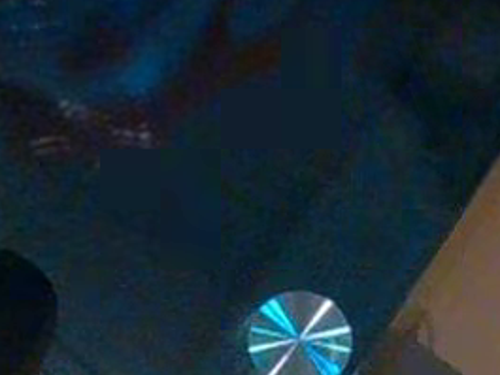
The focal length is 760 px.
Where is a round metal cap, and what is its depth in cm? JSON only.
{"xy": [299, 338], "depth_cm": 20.8}
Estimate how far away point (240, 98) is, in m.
0.237
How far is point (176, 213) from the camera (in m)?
0.226
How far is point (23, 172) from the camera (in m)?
0.234
